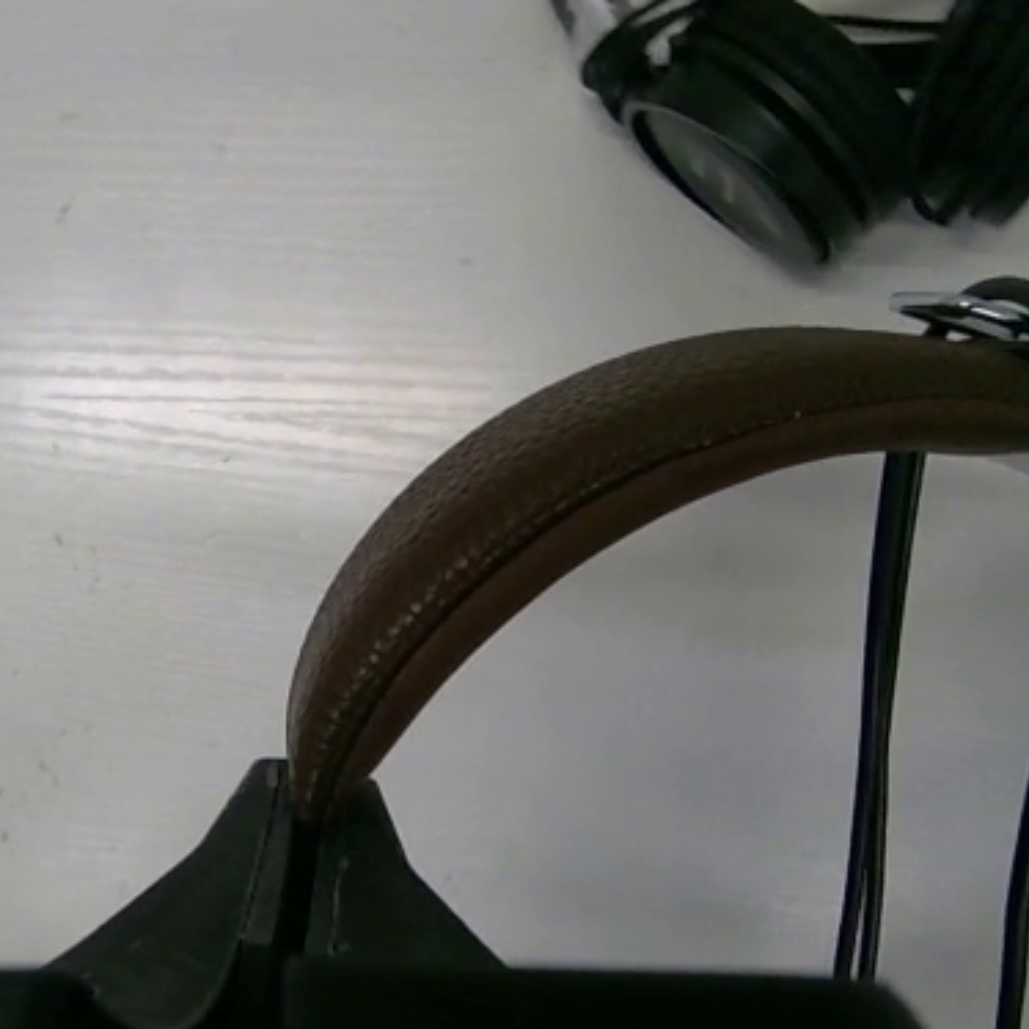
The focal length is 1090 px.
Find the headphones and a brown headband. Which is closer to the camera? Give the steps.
Headphones: at (796, 122), depth: about 23.6 cm
Brown headband: at (614, 447), depth: about 10.9 cm
Compare the depths: 10.9 < 23.6
Closer to the camera: brown headband
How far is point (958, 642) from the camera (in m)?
0.311
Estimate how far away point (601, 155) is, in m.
0.298
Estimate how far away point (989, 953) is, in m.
0.326
